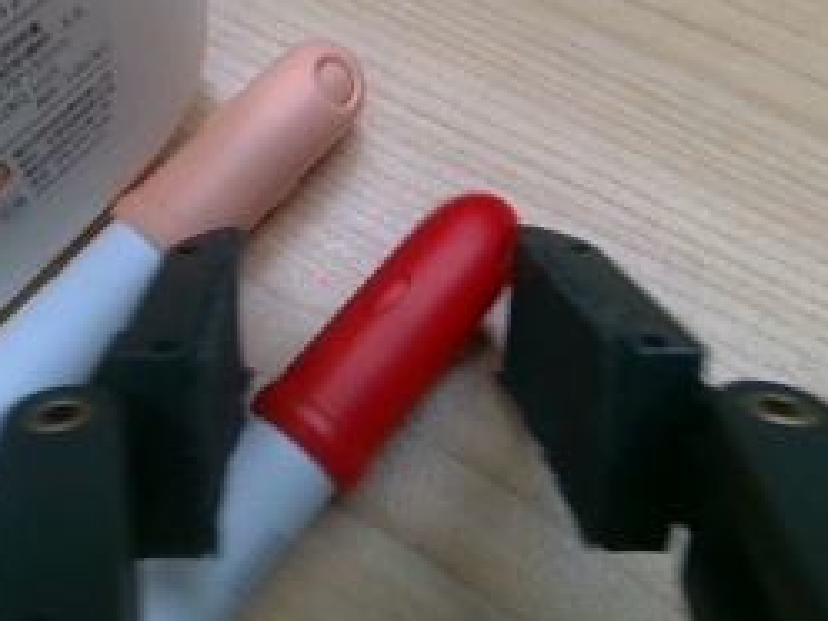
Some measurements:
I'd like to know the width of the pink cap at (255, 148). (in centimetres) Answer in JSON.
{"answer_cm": 1.6}

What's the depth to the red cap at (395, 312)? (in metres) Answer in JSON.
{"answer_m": 0.087}

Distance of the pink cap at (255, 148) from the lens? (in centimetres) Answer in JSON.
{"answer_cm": 10.8}

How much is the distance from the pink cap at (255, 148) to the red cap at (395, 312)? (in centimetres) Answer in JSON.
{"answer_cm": 3.5}

